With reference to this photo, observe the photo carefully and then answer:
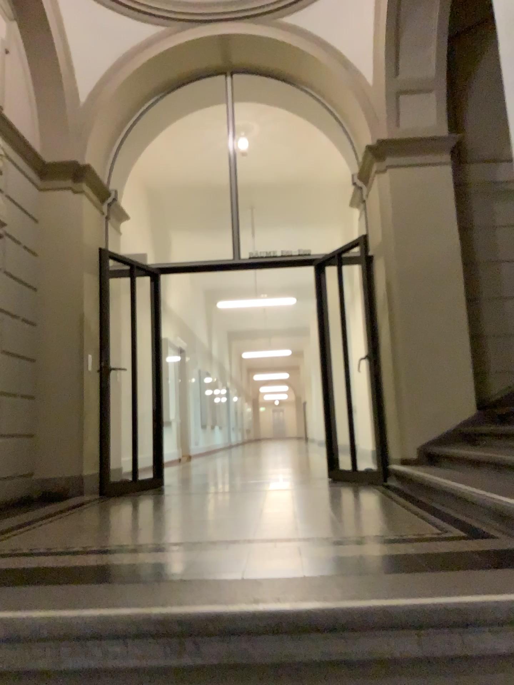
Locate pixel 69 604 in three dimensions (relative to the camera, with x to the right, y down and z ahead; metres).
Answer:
(-0.53, 0.74, 1.63)

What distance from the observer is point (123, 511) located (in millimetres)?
3604

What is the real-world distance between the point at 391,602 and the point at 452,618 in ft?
0.55

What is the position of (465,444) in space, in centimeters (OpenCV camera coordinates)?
(156, 78, 433)

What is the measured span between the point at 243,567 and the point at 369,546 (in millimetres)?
554

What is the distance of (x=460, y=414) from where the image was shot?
4863 mm

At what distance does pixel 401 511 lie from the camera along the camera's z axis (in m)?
3.06

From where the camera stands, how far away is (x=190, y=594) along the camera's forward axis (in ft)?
5.53

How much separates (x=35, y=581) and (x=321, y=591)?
1.03 meters

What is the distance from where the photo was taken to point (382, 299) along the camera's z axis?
4992 mm

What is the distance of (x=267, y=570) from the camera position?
1.94 meters

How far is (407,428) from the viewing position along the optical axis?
16.1 feet

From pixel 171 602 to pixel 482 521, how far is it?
4.75 feet

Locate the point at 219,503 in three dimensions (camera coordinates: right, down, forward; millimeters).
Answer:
(-248, 1048, 3725)

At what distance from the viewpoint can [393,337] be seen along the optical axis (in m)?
4.97

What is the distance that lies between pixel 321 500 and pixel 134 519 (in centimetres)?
118

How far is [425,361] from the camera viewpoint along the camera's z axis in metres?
4.93
